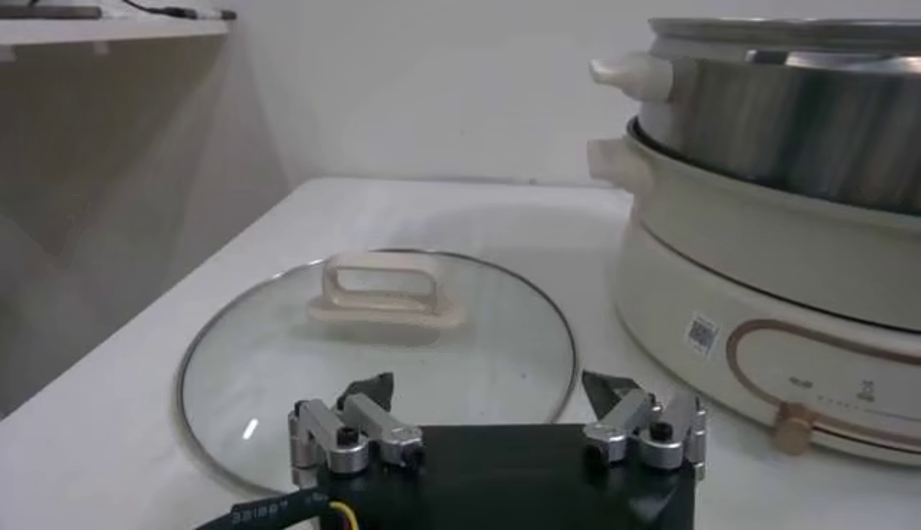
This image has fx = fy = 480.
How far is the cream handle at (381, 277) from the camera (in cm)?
36.2
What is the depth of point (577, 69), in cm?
60.8
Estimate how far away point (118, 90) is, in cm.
66.4
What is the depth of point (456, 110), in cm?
65.1
